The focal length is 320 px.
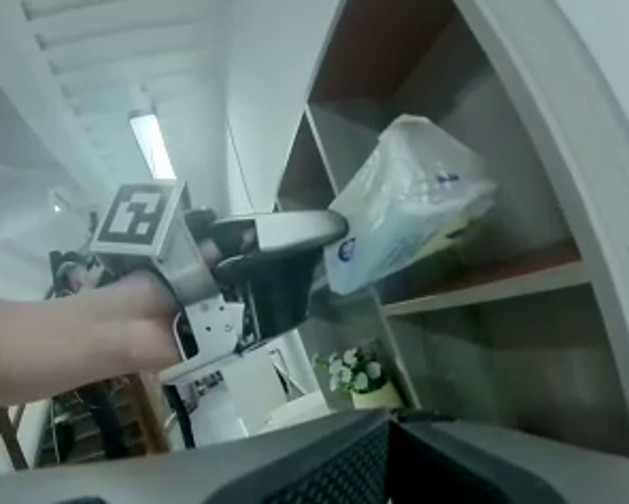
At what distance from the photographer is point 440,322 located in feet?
1.172

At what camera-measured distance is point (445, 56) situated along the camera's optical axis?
1.025ft

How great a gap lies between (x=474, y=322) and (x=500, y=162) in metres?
0.203

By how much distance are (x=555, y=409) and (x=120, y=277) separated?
1.527ft

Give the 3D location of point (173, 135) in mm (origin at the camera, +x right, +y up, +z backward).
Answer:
(-1264, 1004, -2722)

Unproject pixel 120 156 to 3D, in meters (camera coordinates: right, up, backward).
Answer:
(-1.837, 0.865, -2.835)

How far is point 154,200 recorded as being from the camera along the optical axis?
0.236m

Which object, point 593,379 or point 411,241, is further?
point 593,379

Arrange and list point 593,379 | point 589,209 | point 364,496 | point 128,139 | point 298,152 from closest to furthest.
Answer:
point 364,496, point 589,209, point 593,379, point 298,152, point 128,139

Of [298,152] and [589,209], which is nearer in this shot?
[589,209]

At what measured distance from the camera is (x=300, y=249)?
0.841 ft

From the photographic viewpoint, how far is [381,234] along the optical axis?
21.2 centimetres

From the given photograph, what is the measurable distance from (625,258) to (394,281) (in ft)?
0.833

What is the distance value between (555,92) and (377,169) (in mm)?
125

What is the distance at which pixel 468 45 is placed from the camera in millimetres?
278

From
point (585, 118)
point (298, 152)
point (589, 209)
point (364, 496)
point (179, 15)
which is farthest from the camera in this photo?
point (179, 15)

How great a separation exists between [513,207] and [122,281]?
0.357 m

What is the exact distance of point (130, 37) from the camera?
176.8 centimetres

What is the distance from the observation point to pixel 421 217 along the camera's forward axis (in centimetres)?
17.7

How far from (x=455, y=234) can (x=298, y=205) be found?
50.1 centimetres

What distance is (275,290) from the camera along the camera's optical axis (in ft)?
0.916

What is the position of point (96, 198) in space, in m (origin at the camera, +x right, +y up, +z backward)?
(-2.285, 0.533, -3.156)

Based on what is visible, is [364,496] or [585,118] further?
[585,118]
